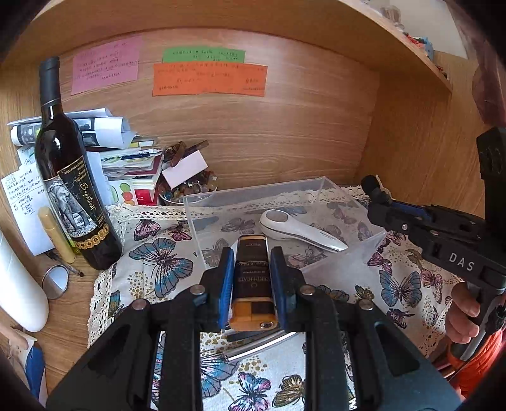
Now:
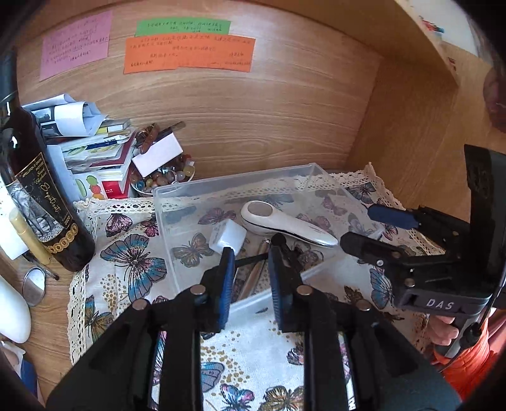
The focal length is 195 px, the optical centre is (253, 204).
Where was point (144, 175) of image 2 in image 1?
[172, 187]
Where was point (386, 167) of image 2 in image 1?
[391, 178]
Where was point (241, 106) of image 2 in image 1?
[257, 127]
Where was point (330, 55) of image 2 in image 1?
[334, 77]
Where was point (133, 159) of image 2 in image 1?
[162, 171]
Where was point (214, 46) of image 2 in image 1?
[232, 74]
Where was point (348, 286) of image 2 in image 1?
[358, 285]
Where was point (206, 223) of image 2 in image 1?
[228, 230]
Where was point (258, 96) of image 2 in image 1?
[272, 118]
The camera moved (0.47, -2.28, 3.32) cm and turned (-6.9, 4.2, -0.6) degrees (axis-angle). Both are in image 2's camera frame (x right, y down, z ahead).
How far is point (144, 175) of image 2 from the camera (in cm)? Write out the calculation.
In image 1: (172, 187)
Lens distortion: too large to triangulate
Depth ≈ 24.5 cm
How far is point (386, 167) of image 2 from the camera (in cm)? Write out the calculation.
In image 1: (391, 178)
Lens distortion: too large to triangulate
Depth ≈ 36.8 cm
